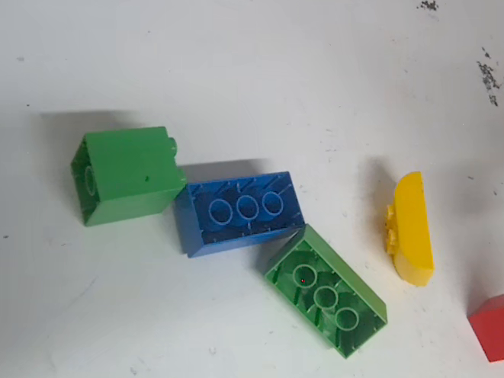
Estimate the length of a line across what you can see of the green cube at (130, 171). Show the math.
True size: about 4.9 cm
Edges: (73, 182), (176, 163)
Apparent size = sqrt((176 - 73)^2 + (182 - 163)^2) = 105 px
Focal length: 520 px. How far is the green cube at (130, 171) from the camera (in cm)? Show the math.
Distance from the camera = focal length * true size / apparent size = 520 * 4.9 / 105 = 24.3 cm
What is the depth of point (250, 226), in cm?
27.3
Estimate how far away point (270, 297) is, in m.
0.281
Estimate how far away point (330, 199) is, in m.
0.334
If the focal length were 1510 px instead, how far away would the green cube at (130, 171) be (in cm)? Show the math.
Distance from the camera = focal length * true size / apparent size = 1510 * 4.9 / 105 = 70.5 cm
